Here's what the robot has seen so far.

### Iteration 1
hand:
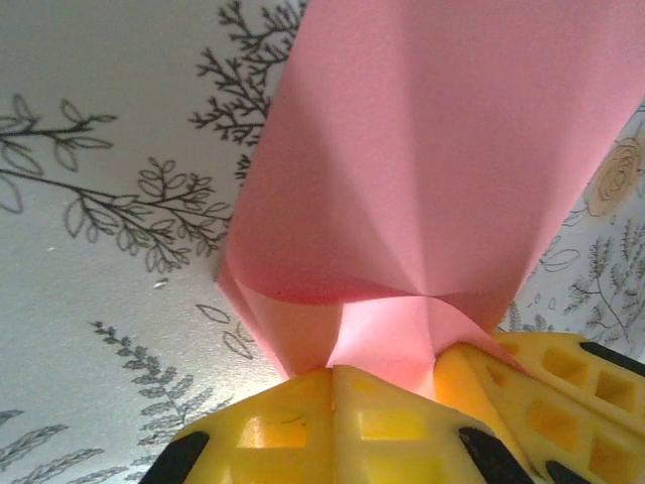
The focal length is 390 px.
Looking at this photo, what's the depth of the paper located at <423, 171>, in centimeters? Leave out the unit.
8.3
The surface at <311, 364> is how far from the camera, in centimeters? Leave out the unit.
8.9

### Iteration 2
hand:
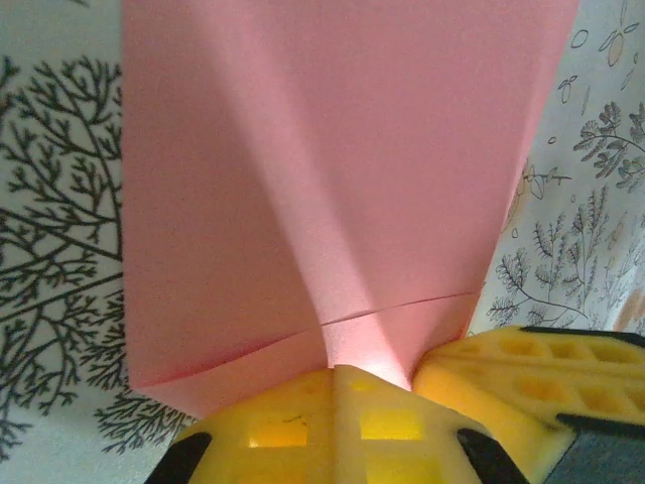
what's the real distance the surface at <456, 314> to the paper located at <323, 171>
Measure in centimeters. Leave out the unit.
6.7
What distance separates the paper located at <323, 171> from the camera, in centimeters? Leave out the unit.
7.0
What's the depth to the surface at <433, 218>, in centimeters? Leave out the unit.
9.3
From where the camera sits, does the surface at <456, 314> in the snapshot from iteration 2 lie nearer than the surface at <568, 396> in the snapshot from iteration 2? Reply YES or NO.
NO
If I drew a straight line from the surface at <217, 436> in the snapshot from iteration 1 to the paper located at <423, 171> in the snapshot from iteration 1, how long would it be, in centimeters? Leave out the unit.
6.3
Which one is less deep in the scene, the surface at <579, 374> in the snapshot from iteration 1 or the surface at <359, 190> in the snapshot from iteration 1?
surface at <359, 190> in the snapshot from iteration 1
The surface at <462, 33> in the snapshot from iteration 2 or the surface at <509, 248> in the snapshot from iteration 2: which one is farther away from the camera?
surface at <509, 248> in the snapshot from iteration 2
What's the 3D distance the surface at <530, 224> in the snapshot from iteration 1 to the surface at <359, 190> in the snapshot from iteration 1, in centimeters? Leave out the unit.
6.4
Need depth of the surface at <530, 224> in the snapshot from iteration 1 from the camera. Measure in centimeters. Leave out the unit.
11.3
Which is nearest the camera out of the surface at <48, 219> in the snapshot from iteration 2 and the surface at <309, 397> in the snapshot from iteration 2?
surface at <48, 219> in the snapshot from iteration 2
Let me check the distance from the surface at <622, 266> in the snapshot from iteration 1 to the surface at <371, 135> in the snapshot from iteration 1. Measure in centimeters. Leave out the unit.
15.2
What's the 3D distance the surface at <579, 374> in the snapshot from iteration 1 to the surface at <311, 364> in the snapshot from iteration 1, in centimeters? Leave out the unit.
7.4
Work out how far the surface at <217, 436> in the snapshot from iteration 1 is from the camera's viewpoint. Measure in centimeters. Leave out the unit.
6.3
